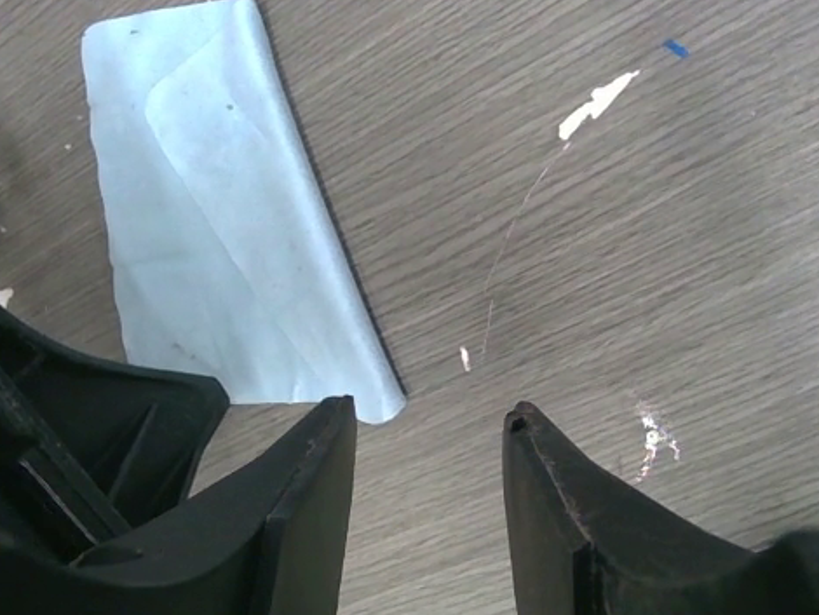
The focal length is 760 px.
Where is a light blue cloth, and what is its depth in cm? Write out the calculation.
Location: (239, 305)
Opposite edges: (129, 17), (275, 401)
Apparent size = √((275 − 129)² + (401 − 17)²) = 411 px
Physical size ≈ 14.2 cm
Distance = focal length × physical size / apparent size = 760 × 14.2 / 411 = 26.3 cm
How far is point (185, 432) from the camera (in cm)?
24.2
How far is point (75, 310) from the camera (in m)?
0.286
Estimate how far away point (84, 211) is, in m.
0.276
